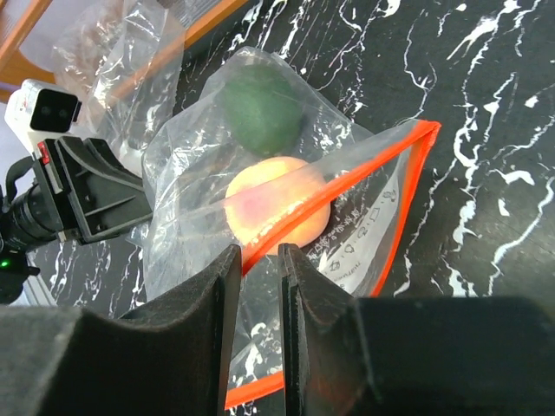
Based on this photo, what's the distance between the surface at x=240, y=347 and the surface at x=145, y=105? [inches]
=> Going straight from the surface at x=240, y=347 to the surface at x=145, y=105 covers 14.6 inches.
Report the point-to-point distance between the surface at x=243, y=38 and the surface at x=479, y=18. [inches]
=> Straight-line distance, the surface at x=243, y=38 to the surface at x=479, y=18: 9.6 inches.
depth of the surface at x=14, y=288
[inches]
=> From where the picture was taken, the surface at x=14, y=288 is about 14.0 inches away.
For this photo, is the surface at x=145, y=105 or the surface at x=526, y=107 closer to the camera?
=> Comparing the surface at x=145, y=105 and the surface at x=526, y=107, the smaller distance from the camera belongs to the surface at x=526, y=107.
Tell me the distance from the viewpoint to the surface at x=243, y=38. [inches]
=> The surface at x=243, y=38 appears at a camera distance of 15.2 inches.
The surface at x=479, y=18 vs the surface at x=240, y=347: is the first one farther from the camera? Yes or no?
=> no
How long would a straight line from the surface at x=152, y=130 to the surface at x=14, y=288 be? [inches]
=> Straight-line distance, the surface at x=152, y=130 to the surface at x=14, y=288: 9.8 inches.
